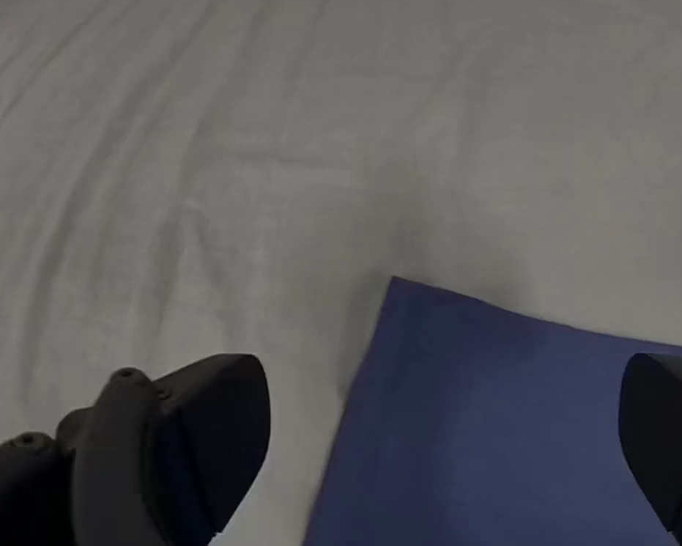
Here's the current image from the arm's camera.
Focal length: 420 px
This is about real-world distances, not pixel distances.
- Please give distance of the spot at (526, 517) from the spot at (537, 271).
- Roughly 148 millimeters in a straight line.
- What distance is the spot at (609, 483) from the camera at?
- Depth: 181 millimeters.
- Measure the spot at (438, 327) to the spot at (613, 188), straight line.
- My estimate is 175 millimeters.
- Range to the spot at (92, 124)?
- Looks like 349 millimeters.
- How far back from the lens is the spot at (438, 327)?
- Depth: 232 millimeters.
